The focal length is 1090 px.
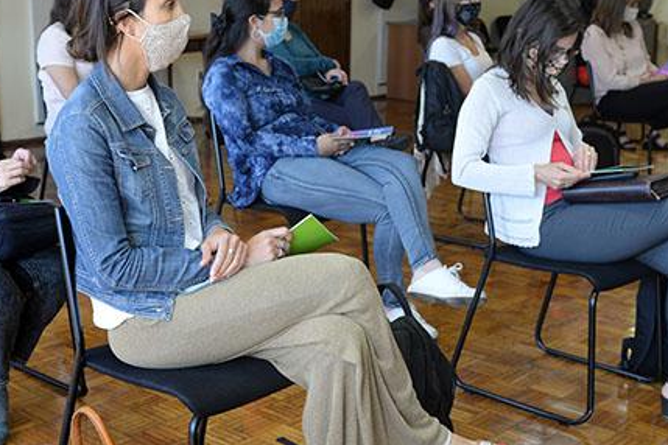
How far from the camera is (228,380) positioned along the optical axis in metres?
2.25

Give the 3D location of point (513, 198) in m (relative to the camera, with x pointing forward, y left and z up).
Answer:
(3.26, -0.53, 0.07)

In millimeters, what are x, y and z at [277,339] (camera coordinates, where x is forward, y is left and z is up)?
(2300, 119, -249)

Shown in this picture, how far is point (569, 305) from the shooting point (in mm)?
4391

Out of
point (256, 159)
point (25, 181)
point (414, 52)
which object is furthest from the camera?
point (414, 52)

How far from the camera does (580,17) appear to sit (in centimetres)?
324

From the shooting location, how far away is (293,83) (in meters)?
4.12

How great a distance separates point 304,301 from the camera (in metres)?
2.27

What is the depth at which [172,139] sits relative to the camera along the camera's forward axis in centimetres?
248

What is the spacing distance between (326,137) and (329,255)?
1554mm

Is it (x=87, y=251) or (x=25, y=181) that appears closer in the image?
(x=87, y=251)

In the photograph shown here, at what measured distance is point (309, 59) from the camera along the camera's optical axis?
16.0 ft

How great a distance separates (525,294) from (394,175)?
3.28 feet

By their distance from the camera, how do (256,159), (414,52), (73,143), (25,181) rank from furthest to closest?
(414,52) → (256,159) → (25,181) → (73,143)

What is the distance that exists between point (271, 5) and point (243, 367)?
1.97 metres

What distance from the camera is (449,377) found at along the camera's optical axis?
268 cm

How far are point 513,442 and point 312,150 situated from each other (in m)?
1.29

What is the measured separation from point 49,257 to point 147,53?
3.33 ft

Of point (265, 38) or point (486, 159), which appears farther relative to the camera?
point (265, 38)

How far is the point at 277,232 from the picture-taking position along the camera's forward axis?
2434mm

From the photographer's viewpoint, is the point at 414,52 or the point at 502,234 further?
the point at 414,52

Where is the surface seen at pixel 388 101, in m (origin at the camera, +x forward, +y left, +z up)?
(10.92, -0.54, 1.20)

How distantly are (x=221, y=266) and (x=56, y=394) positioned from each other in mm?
1330
